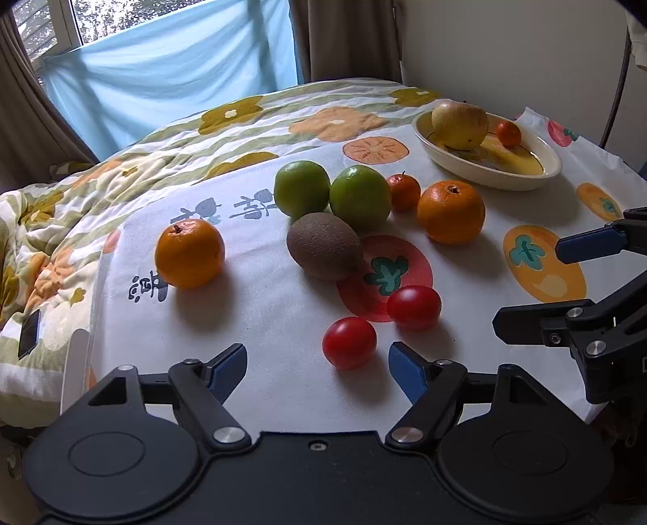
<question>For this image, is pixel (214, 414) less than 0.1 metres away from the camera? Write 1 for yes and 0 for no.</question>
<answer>1</answer>
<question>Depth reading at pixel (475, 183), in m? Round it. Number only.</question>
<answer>0.28</answer>
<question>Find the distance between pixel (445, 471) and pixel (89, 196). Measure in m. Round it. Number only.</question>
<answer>1.14</answer>
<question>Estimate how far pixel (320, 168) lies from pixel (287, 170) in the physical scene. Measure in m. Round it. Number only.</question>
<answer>0.03</answer>
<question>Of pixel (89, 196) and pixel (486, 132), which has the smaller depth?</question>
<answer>pixel (486, 132)</answer>
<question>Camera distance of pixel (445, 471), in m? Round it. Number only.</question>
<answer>0.05</answer>
